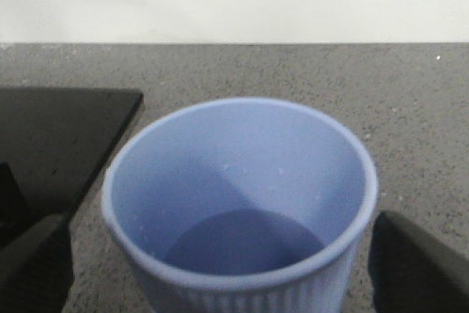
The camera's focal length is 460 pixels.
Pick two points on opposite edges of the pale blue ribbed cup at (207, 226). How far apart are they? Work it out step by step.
True size ≈ 7.0 cm
Edge pixels: (108, 226), (365, 226)
Size in pixels = 365 - 108 = 257 px
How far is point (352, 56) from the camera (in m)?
0.429
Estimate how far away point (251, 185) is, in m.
0.193
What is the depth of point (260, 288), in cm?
11.4
